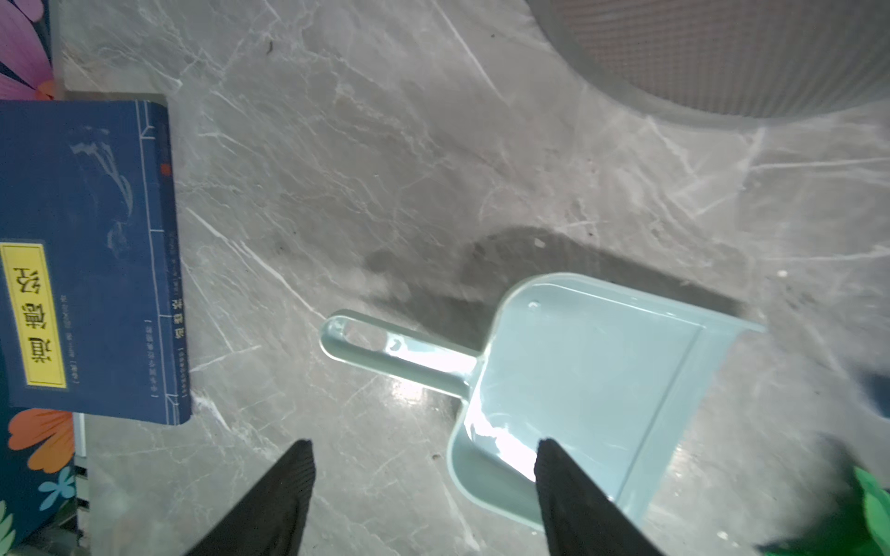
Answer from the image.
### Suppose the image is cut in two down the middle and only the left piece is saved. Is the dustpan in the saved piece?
no

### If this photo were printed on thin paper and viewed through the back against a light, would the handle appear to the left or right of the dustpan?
right

